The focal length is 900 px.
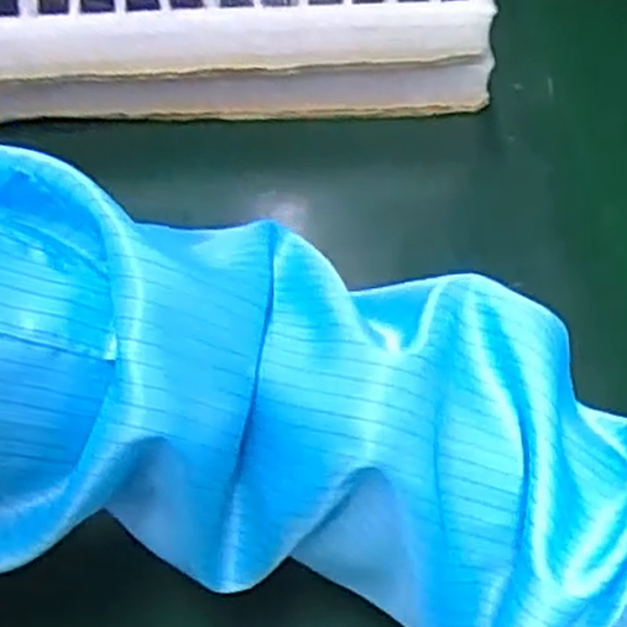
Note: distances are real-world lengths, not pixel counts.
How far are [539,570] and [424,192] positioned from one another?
1.254 feet

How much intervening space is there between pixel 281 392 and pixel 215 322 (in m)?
0.028

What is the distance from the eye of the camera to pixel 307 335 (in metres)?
0.264

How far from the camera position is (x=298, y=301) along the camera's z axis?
0.276 m

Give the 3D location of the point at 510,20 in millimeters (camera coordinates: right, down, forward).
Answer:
(178, -260, 834)

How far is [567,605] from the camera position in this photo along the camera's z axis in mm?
244

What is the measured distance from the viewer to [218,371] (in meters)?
0.245

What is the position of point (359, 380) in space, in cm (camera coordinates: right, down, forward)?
(1.3, 1.9, 25.0)

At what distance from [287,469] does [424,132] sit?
35.5 cm

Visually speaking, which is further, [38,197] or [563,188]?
[563,188]

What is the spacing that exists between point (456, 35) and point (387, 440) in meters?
0.338

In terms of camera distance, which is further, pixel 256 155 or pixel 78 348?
pixel 256 155

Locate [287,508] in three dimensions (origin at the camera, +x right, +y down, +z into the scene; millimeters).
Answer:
(-8, 58, 260)

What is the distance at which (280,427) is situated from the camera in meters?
0.256

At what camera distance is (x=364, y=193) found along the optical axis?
0.599 meters

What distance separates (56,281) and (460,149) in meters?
0.376

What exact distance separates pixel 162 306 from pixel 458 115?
363 mm

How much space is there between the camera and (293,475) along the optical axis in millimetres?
256

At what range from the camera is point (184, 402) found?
0.777ft

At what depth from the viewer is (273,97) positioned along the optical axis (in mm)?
540
